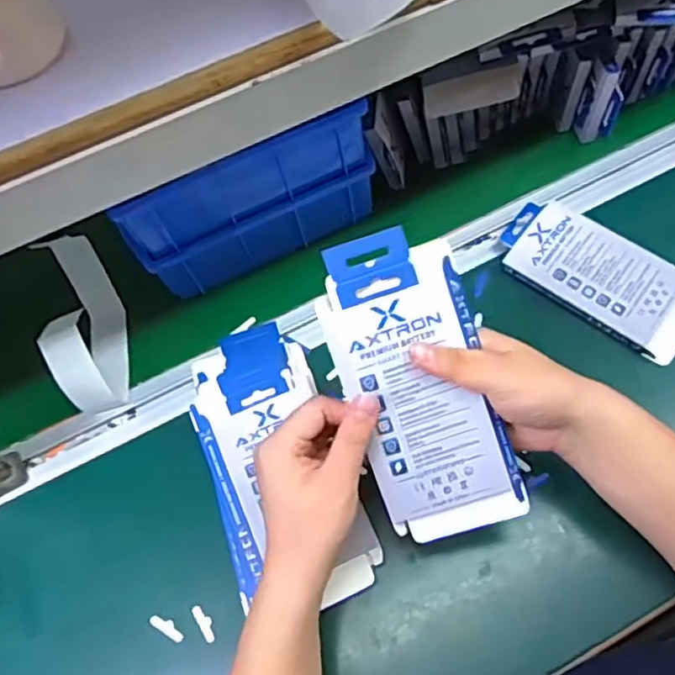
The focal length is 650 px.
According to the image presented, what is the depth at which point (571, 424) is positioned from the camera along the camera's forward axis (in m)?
0.383

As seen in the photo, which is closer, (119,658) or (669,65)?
(119,658)

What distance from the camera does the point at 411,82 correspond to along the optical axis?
0.540 meters

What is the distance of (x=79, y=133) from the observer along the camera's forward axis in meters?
0.354

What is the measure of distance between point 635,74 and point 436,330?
348 millimetres

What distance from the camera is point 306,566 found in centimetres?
37.5

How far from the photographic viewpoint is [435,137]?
22.18 inches

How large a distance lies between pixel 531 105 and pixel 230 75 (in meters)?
0.326

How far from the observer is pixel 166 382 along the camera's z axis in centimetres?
54.1

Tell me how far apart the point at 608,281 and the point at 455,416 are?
21.2cm

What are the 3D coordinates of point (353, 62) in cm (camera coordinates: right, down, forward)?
(1.3, -18.3, 45.5)

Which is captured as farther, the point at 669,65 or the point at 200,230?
the point at 669,65

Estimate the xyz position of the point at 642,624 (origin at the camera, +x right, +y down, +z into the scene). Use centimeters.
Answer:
(20.9, 19.8, 41.2)

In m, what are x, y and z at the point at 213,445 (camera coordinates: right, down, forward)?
(-0.089, 0.080, 0.490)

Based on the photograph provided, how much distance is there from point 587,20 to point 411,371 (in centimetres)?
32.5

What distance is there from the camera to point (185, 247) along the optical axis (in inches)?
20.33

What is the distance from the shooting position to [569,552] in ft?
1.429

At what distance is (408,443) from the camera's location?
387 mm

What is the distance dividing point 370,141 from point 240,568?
0.342m

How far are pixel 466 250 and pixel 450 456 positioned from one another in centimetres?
23.3

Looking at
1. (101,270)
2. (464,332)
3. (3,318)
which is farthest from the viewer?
(3,318)

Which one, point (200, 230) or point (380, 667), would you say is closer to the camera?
point (380, 667)

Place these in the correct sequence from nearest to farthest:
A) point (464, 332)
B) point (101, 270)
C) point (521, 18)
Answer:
point (464, 332) → point (521, 18) → point (101, 270)
